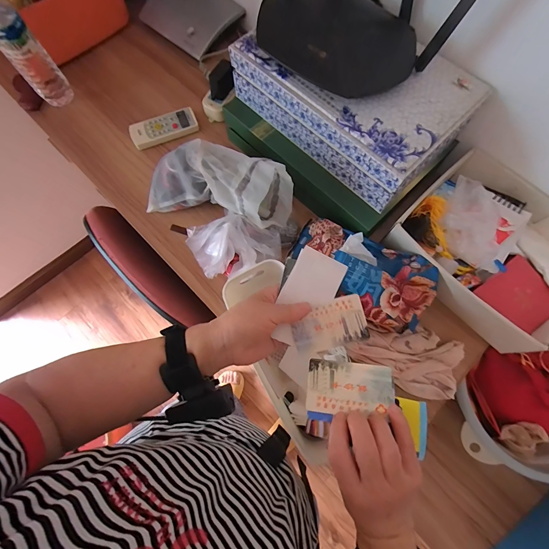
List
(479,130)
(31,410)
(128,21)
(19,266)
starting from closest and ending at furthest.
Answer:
(31,410), (479,130), (128,21), (19,266)

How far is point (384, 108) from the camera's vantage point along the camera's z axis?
415 millimetres

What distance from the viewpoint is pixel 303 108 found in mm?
431

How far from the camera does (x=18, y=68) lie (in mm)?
565

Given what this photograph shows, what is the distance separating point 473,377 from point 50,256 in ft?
5.031

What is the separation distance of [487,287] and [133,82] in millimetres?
795

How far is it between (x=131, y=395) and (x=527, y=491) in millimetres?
788

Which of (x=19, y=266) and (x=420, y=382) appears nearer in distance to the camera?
(x=420, y=382)

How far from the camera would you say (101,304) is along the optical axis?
4.347 feet

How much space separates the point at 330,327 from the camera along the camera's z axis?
342 millimetres

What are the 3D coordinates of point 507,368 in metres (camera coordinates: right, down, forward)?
(0.450, 0.181, 0.570)

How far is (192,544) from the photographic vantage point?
0.732ft

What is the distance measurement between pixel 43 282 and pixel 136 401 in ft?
4.441

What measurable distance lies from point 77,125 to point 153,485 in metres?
0.679

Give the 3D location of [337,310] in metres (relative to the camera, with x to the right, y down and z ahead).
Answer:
(0.074, 0.043, 0.347)

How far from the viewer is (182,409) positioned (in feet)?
1.061

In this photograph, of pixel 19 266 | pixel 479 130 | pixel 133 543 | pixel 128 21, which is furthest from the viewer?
pixel 19 266

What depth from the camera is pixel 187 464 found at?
27.1 centimetres

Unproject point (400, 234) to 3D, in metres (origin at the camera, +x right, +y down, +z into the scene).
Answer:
(0.197, -0.062, 0.461)

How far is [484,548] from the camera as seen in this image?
1.856ft

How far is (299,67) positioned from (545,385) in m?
0.682

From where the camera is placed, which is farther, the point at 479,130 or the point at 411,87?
the point at 479,130

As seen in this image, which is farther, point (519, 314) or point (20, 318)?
point (20, 318)
